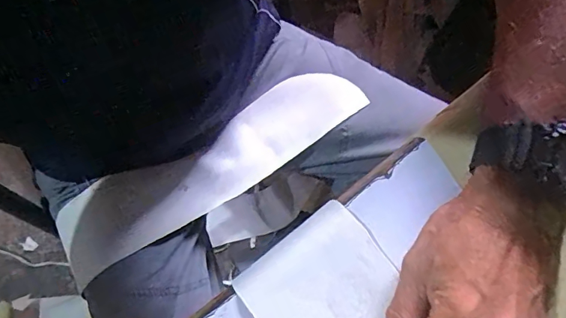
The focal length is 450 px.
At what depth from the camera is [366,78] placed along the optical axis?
58.1cm

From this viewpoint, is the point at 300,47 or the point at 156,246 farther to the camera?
the point at 300,47

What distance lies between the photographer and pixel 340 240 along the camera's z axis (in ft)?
1.026

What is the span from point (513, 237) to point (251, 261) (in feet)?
2.782

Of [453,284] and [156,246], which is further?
[156,246]

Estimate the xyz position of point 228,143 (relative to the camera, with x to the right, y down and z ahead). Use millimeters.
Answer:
(-69, -19, 563)

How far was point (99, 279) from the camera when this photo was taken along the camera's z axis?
50.6 cm

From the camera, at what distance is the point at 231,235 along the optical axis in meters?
1.085

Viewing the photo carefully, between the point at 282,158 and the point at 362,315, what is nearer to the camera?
the point at 362,315

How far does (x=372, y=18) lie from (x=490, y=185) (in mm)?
1096

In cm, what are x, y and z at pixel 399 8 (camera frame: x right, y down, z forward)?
(32.8, -42.5, 126.4)

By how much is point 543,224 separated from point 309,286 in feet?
0.488

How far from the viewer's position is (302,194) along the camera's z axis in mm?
1092

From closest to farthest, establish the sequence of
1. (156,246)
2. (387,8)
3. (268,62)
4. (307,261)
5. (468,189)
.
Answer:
(468,189) < (307,261) < (156,246) < (268,62) < (387,8)

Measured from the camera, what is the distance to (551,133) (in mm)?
253

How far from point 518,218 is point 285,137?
0.334m

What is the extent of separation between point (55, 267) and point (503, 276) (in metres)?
1.104

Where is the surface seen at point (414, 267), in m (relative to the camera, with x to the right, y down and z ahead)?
(0.082, 0.068, 0.277)

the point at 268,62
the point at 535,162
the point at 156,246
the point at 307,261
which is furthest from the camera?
the point at 268,62

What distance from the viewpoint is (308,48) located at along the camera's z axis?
60.1cm

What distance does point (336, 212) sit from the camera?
0.322 meters

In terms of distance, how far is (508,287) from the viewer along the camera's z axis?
0.819 feet
